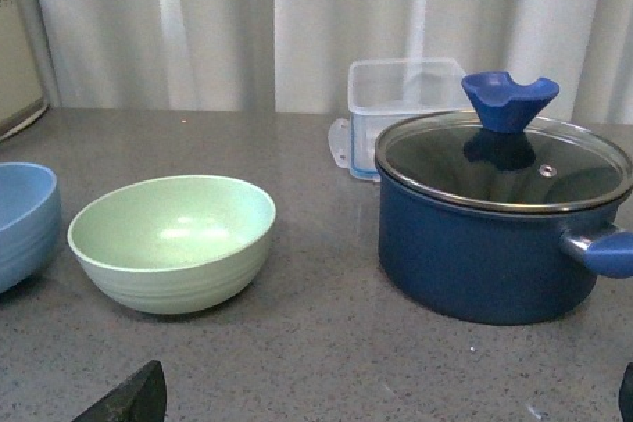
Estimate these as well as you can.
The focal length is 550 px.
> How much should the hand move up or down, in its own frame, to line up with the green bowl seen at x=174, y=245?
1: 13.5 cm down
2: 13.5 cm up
1
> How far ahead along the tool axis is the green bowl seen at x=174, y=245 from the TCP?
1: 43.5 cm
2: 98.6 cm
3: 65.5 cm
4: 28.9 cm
4
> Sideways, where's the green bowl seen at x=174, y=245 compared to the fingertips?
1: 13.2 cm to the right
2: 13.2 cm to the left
2
